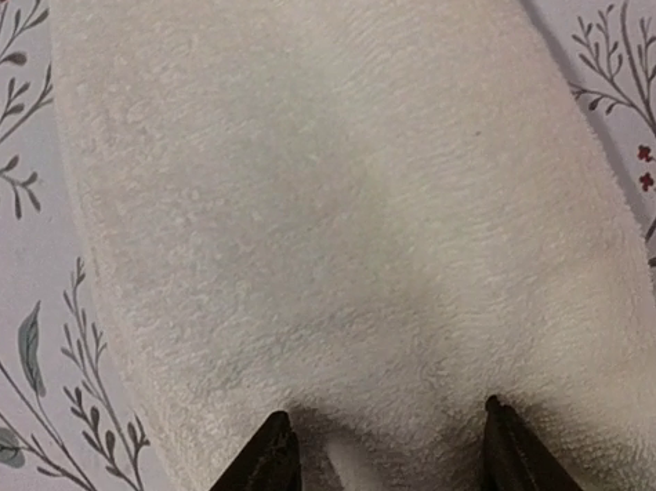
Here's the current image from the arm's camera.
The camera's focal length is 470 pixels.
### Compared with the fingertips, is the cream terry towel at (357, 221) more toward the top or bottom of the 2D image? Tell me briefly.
The cream terry towel at (357, 221) is closer to the top edge than the fingertips.

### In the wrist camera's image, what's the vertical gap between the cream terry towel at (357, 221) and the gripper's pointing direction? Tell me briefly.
38 mm up in the wrist view.

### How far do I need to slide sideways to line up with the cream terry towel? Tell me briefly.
Maybe 7 mm left.

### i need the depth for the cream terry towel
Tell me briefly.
Depth: 101 mm.

